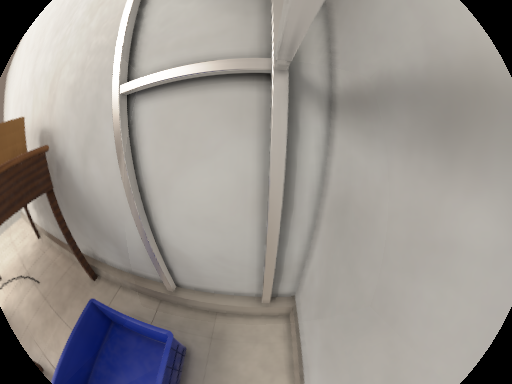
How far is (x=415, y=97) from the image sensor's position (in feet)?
0.335

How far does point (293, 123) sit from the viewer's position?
1.201 ft

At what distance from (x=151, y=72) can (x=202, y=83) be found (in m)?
0.165

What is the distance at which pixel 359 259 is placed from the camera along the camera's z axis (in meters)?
0.226

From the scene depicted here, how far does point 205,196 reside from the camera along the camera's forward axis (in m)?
0.452

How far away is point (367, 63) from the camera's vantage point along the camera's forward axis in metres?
0.170

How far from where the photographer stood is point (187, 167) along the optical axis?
42.0 centimetres

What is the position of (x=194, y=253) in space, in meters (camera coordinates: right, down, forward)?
(-0.219, 0.219, 0.549)

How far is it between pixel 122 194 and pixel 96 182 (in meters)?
0.161

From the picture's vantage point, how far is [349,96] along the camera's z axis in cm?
25.1

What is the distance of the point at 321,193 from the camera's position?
1.430ft

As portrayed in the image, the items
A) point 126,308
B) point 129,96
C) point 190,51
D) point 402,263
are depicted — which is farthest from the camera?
point 126,308

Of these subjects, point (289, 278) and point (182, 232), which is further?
point (289, 278)

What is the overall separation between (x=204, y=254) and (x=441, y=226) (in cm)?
61.0

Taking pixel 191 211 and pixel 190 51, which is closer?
pixel 190 51

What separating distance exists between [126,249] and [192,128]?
2.100ft

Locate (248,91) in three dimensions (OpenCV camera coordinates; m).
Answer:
(-0.017, -0.230, 0.339)

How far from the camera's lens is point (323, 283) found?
0.360m

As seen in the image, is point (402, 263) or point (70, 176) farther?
point (70, 176)

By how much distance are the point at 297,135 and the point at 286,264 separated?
0.427m

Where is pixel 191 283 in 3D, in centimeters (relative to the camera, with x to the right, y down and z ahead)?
(-28.5, 40.5, 63.4)

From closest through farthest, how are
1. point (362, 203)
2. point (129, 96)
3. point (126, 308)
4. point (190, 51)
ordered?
point (362, 203), point (190, 51), point (129, 96), point (126, 308)

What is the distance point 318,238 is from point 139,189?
56.6cm
